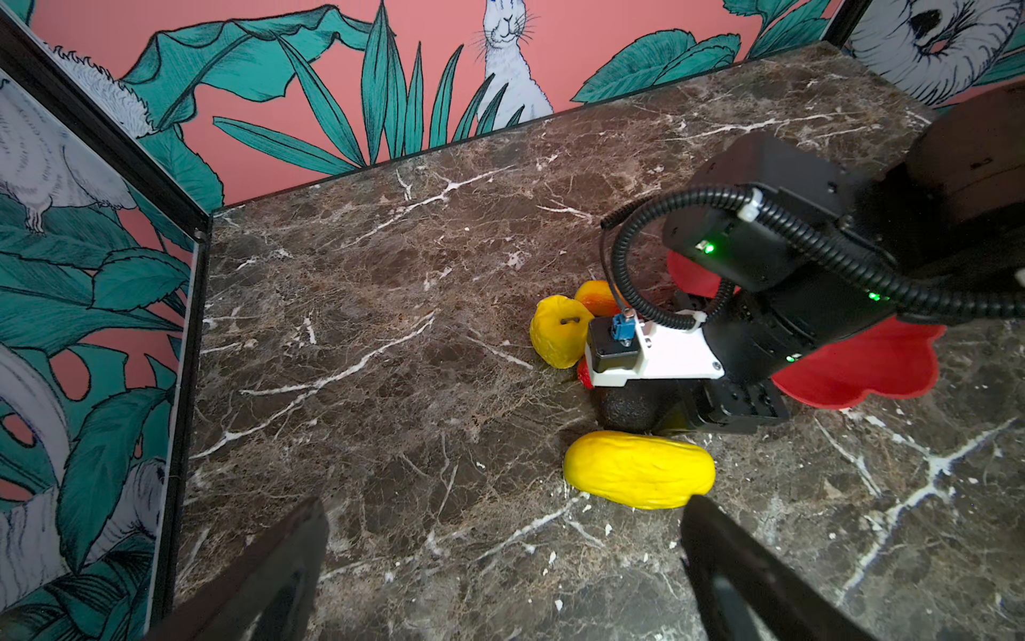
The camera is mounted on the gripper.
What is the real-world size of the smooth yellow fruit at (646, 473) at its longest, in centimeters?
12.3 cm.

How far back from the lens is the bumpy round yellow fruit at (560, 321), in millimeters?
349 mm.

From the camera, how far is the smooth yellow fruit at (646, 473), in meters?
0.300 m.

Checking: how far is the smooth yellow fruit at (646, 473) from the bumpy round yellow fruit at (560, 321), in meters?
0.142 m.

